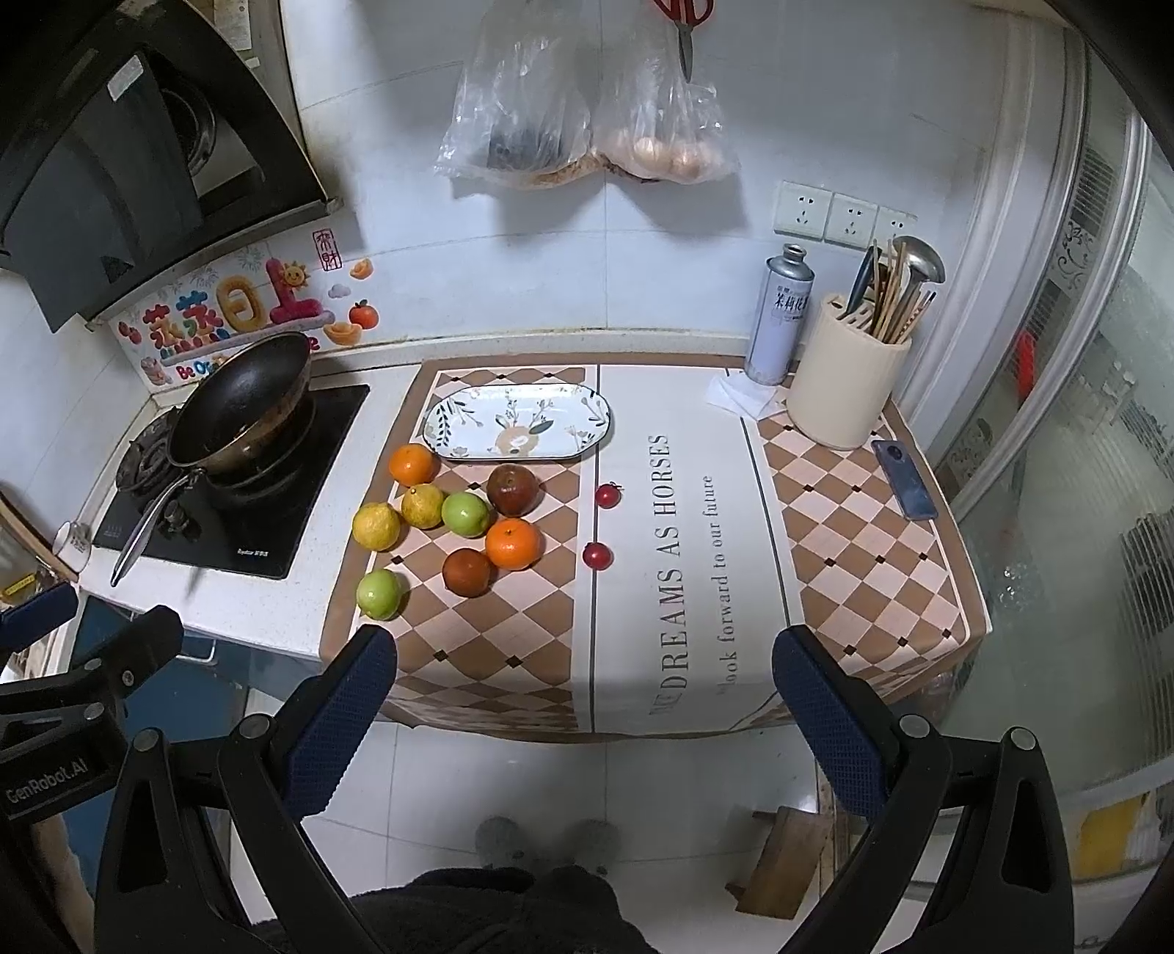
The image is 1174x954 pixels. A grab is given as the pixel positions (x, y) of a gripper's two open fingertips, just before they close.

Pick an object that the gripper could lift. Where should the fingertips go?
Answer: [[434, 578], [505, 575]]

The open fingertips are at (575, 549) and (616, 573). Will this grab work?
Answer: Yes

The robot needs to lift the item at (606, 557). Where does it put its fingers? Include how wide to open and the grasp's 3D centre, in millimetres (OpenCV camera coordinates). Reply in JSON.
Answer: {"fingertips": [[575, 574], [615, 542]], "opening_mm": 63, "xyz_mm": [13, 70, 535]}

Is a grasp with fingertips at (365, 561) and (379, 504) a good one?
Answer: Yes

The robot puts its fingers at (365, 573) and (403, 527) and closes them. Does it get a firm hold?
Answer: No

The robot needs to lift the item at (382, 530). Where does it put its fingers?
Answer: [[356, 554], [403, 509]]

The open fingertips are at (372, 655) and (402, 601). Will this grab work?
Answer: No

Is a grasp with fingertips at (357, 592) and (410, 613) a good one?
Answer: Yes

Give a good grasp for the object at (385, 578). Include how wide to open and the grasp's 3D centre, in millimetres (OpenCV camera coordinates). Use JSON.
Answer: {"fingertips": [[368, 624], [399, 573]], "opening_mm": 75, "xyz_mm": [-239, 119, 496]}

